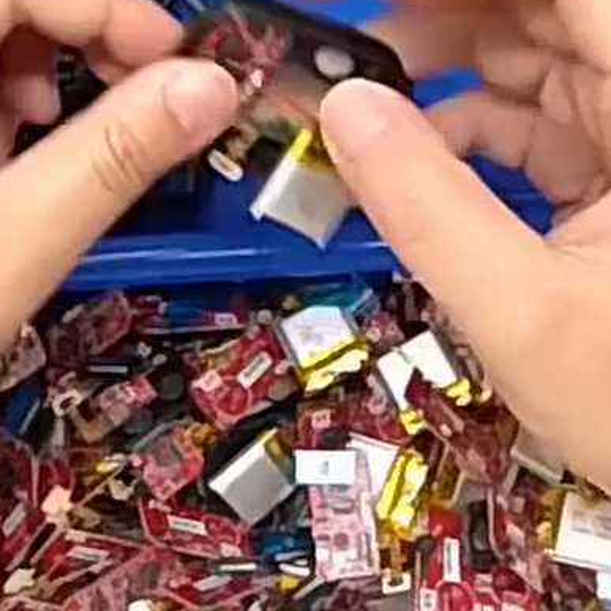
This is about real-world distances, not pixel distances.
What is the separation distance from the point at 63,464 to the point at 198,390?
37 mm

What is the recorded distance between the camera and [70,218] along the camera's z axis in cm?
22.4

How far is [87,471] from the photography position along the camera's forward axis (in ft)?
0.971

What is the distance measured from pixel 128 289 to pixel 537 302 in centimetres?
11.4

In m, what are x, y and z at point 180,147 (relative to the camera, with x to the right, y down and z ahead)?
(-0.023, -0.030, 0.233)

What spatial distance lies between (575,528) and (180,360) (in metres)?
0.102

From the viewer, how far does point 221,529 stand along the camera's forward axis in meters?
0.299

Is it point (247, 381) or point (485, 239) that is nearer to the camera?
point (485, 239)

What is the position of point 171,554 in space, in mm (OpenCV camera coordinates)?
(-31, 58, 289)

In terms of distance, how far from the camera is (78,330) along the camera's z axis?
0.303 metres

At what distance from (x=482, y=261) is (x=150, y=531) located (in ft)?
0.363

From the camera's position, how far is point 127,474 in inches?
11.71

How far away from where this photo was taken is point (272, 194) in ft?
0.805

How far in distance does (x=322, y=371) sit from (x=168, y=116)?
96 millimetres

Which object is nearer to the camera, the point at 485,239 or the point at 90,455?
the point at 485,239

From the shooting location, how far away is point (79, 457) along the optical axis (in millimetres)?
297

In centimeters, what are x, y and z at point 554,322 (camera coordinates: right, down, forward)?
(4.4, 0.3, 22.7)

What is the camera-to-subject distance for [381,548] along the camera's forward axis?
290mm

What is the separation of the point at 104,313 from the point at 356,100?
0.330ft

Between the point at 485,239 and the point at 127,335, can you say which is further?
the point at 127,335

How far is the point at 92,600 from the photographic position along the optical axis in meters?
0.286
